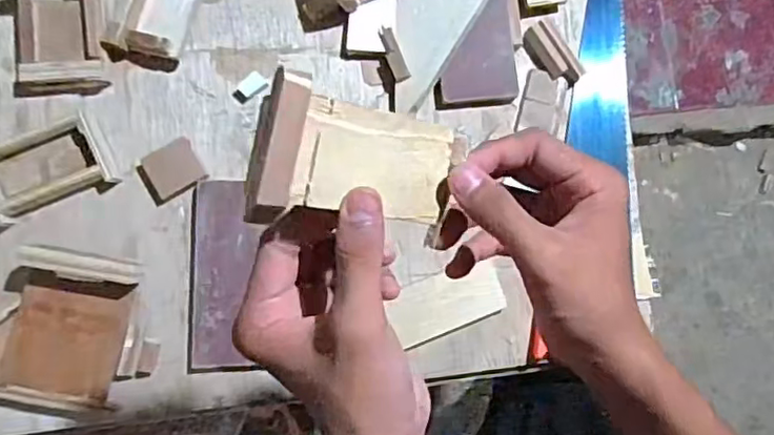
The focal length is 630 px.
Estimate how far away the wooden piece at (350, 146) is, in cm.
28.8
